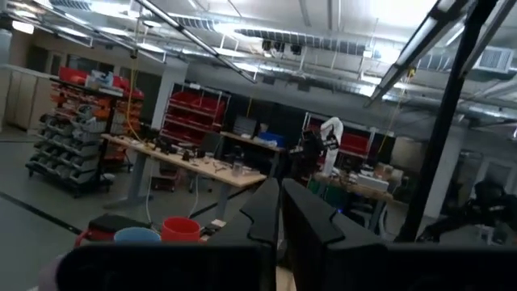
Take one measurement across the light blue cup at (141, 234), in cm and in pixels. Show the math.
Actual span ≈ 7.6 cm
Edges: (115, 234), (158, 234)
Apparent span = 158 - 115 = 43 px
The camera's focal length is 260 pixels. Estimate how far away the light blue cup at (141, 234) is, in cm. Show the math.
Distance from the camera = focal length * actual span / apparent span = 260 * 7.6 / 43 = 46.0 cm
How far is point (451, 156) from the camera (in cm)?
458.7
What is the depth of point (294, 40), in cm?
418.1
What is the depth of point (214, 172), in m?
2.540
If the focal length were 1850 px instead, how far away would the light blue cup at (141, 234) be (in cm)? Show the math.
Distance from the camera = focal length * actual span / apparent span = 1850 * 7.6 / 43 = 327.0 cm
